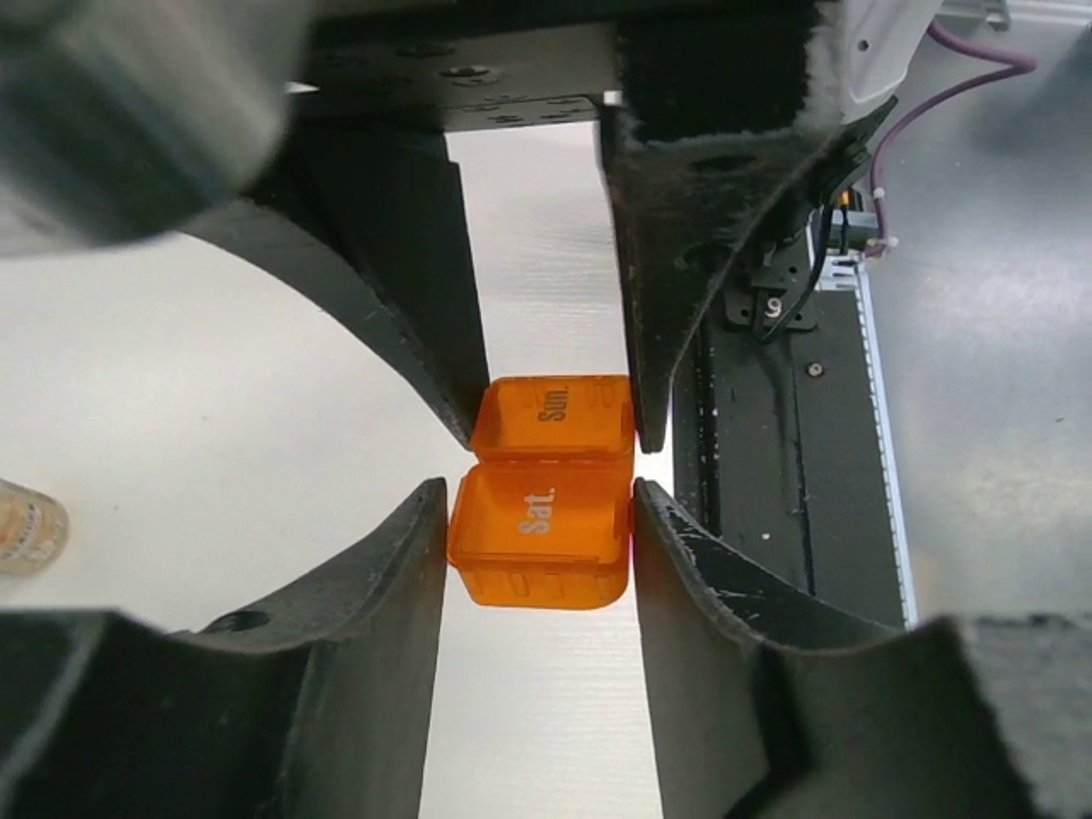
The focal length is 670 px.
estimated depth of the small orange box at x=558, y=417: 0.169m.
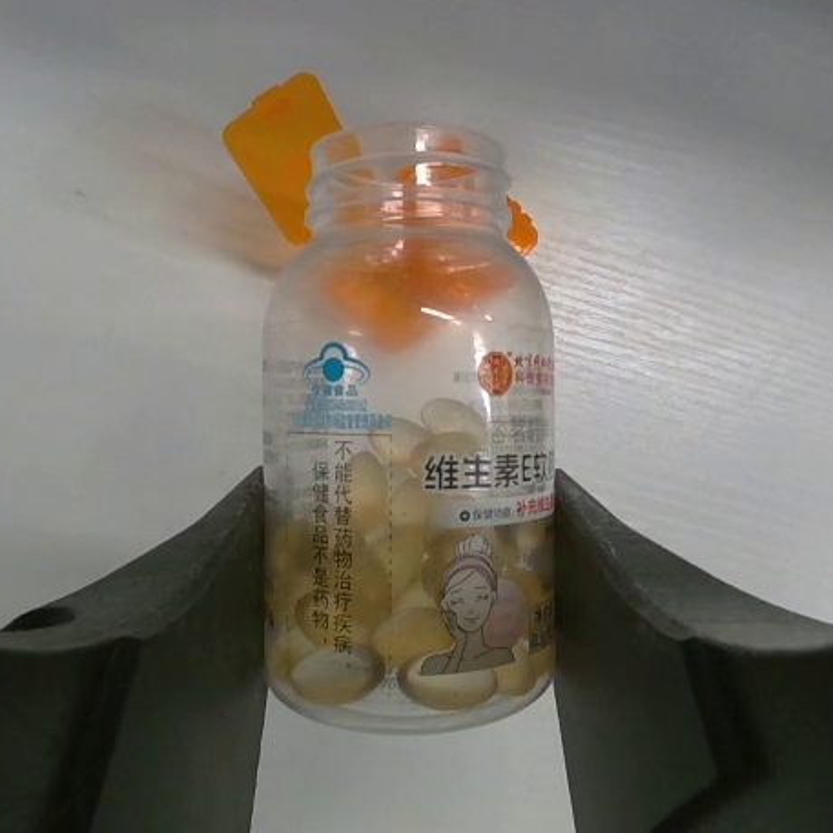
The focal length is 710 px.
estimated depth of the bottle at x=411, y=345: 0.108m.
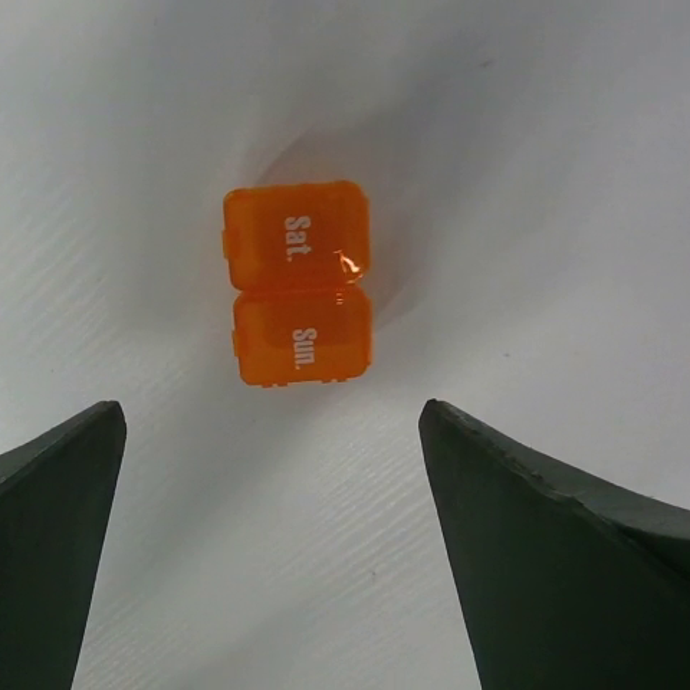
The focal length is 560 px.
estimated depth of the small orange box at x=292, y=236: 0.156m.
